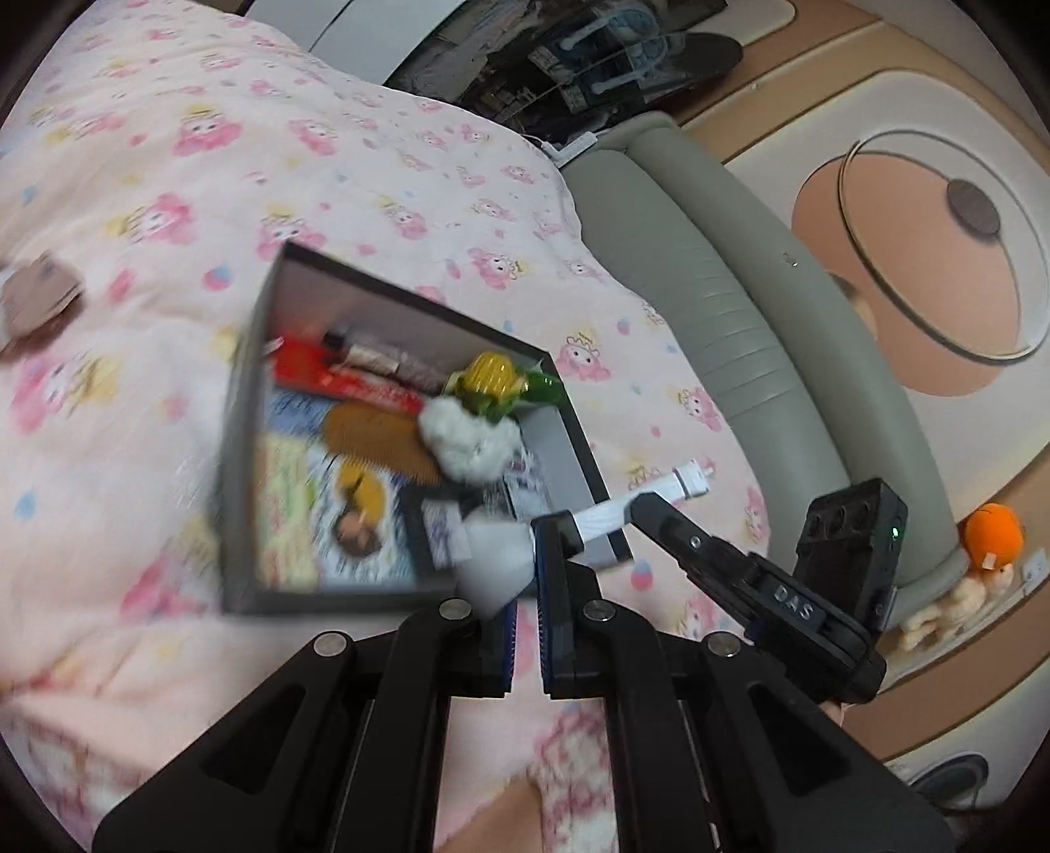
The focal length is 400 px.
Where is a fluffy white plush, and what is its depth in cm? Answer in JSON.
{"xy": [472, 448], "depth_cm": 30.2}
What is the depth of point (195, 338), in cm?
23.4
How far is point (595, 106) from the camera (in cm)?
148.9
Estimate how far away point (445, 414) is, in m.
0.292
